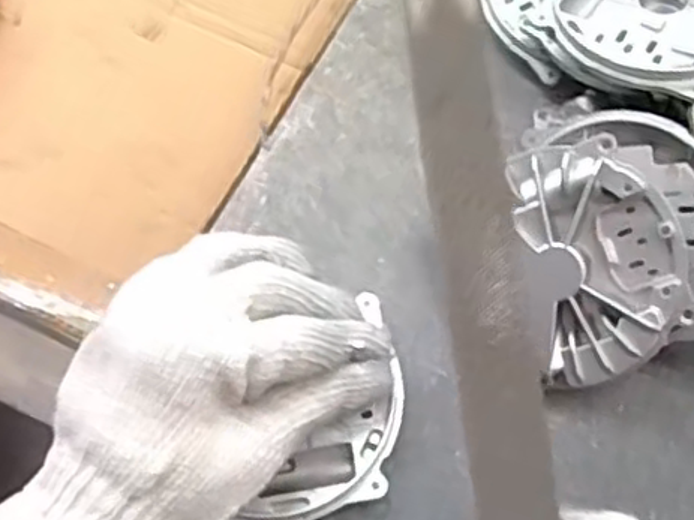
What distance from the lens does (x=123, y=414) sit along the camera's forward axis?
1.119 feet

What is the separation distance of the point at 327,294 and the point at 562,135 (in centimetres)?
13.3

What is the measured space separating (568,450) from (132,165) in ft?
1.037

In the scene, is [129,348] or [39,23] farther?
[39,23]

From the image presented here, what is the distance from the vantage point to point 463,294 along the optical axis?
22.1 cm

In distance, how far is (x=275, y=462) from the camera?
0.363 m

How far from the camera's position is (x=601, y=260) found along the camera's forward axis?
0.395 m

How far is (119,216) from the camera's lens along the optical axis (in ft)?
1.801

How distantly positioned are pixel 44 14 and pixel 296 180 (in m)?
0.247

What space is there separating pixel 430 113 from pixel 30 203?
1.275 feet

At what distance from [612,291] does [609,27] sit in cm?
12.6

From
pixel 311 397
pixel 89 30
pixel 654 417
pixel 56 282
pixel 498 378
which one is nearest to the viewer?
pixel 498 378

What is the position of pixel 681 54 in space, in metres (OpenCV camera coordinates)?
(0.154, -0.095, 0.392)

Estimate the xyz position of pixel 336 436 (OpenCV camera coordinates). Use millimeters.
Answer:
(-4, 78, 399)

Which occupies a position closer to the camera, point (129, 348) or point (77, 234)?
point (129, 348)

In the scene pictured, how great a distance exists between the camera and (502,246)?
0.734ft

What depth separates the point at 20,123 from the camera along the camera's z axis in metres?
0.574

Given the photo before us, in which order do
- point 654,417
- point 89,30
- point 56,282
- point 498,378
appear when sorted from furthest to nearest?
point 89,30 > point 56,282 > point 654,417 > point 498,378

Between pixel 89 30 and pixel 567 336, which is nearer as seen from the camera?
pixel 567 336

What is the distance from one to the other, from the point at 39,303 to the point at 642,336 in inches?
13.03

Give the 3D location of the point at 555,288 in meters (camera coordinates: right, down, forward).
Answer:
(0.094, 0.013, 0.390)

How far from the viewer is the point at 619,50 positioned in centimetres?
40.1

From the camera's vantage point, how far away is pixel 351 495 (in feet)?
1.271
